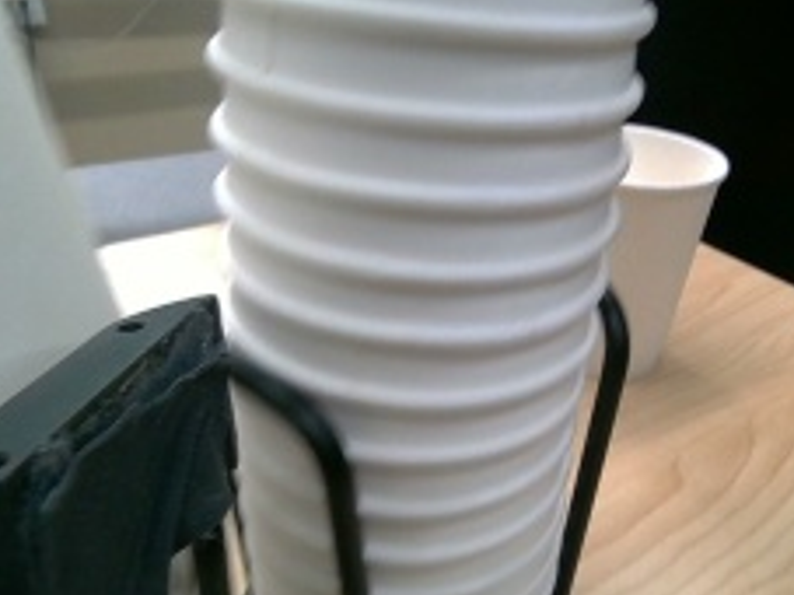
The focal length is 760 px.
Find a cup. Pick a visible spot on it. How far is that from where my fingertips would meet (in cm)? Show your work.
Where the fingertips would meet: at (578, 365), depth ≈ 11.4 cm
Cup: at (676, 166), depth ≈ 38.4 cm
Forward = object depth - fingertip depth = 38.4 - 11.4 = 27.0 cm
Right of the fingertips ≈ 7.3 cm
Down from the fingertips ≈ -8.3 cm
Total distance = √(forward² + right² + down²) = √(27.0² + 7.3² + (-8.3)²) = 29.2 cm
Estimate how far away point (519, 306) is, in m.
0.14
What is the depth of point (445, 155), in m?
0.13
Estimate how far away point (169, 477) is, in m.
0.08
